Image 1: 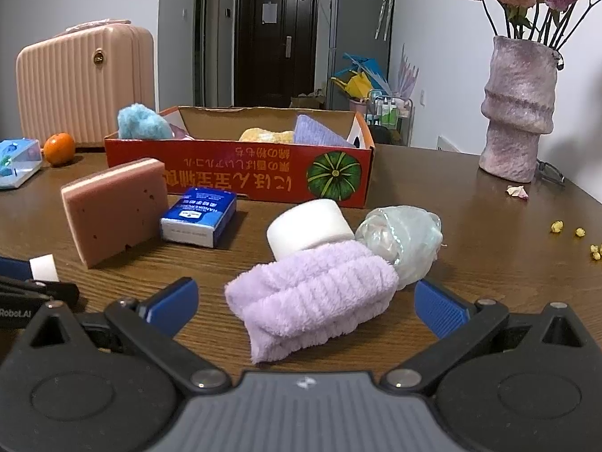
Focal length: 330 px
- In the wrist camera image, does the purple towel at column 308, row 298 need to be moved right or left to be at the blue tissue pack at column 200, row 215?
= left
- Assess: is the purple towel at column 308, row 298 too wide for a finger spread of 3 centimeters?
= yes
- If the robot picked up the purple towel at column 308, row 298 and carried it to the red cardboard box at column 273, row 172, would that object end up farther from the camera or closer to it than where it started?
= farther
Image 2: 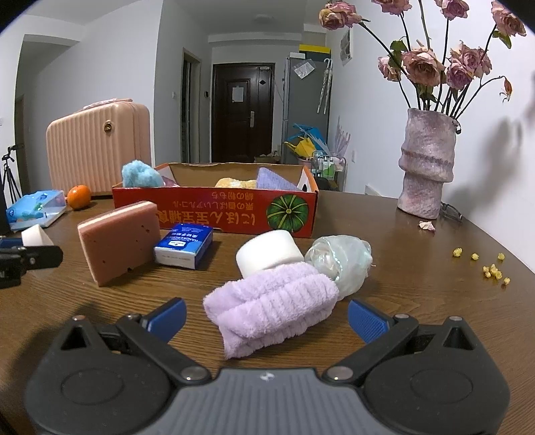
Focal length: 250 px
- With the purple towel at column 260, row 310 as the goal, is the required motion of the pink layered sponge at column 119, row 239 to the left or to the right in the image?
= right
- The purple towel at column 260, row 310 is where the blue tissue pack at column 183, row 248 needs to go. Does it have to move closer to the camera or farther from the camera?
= closer
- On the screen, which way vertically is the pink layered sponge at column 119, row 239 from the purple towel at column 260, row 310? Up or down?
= up
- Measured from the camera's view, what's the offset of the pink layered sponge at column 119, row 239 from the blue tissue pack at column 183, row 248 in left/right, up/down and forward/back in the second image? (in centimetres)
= 6.9 to the left, 1.0 up, 2.6 back
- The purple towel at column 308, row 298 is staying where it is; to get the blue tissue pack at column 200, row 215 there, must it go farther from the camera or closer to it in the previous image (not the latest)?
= closer
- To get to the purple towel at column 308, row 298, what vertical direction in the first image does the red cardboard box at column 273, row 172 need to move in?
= down
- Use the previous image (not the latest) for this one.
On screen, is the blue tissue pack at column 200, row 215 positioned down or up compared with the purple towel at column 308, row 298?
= up
